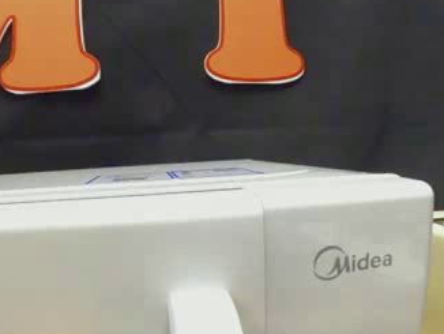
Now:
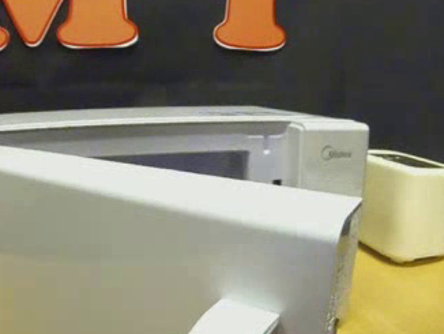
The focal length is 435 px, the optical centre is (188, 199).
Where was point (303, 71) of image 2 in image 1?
[330, 108]
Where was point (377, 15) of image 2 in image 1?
[422, 28]
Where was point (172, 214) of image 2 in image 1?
moved
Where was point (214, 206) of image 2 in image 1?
moved
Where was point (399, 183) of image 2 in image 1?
out of view
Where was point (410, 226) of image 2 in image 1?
out of view
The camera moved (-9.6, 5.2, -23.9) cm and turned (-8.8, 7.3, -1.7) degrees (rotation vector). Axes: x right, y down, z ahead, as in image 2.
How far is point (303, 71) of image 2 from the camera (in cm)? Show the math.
Match in image 1: (330, 108)
Lens distortion: too large to triangulate
Depth by eye ≈ 89.6 cm
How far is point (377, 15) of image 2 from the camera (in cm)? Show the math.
Match in image 1: (422, 28)
Lens distortion: too large to triangulate
Depth by eye ≈ 90.3 cm
